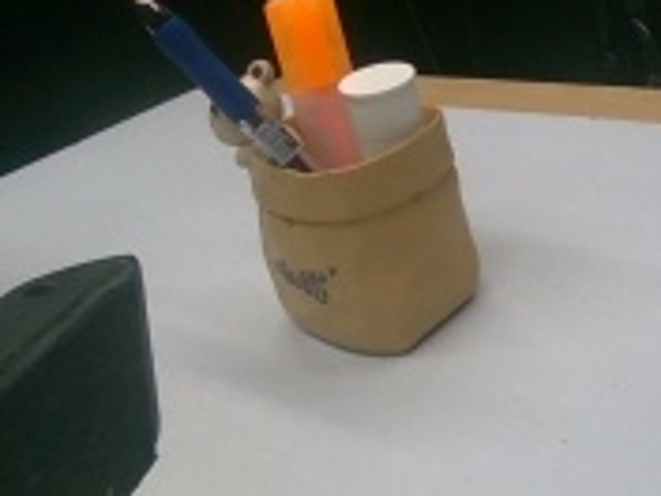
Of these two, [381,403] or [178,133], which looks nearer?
[381,403]

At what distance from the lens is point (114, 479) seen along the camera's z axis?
0.275 ft

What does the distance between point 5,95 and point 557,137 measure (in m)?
0.836

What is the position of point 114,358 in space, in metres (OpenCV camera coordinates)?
(-0.020, 0.011, 0.084)

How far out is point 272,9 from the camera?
0.313 m

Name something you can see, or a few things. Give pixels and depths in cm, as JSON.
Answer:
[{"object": "white cylindrical stick", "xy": [373, 107], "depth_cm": 27.3}, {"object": "blue pen", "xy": [212, 77], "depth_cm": 28.0}]

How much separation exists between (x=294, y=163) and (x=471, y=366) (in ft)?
0.312

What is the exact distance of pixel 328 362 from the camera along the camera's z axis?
0.314 meters

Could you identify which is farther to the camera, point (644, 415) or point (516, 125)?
point (516, 125)

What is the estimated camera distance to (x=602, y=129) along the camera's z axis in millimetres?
437

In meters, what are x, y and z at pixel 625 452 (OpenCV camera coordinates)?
(0.086, 0.060, 0.228)

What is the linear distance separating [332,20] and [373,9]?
4.110 feet

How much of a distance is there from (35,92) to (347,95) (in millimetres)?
927

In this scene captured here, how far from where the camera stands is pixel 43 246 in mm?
500

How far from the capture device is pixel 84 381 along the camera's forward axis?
3.14 inches

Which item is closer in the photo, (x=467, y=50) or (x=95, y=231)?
(x=95, y=231)

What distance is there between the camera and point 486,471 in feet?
0.782

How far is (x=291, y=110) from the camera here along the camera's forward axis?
323 millimetres
